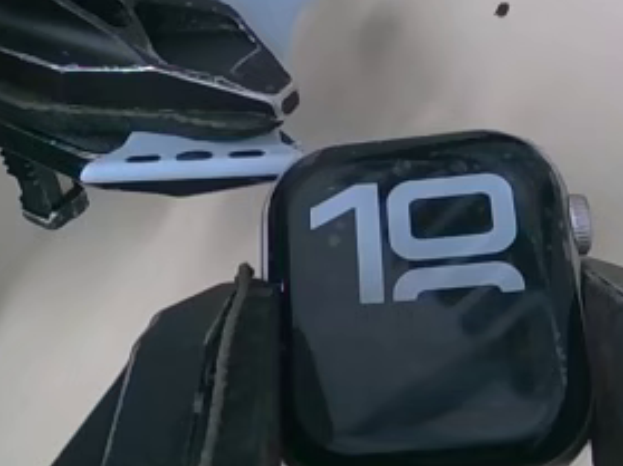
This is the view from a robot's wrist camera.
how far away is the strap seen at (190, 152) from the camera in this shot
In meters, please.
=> 0.125 m
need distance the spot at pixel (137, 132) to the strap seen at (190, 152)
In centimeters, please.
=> 0.9 cm
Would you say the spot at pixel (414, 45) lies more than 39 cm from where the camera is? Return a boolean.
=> false
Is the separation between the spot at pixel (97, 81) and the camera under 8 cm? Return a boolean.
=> false
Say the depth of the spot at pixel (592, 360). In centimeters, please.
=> 9.1 cm
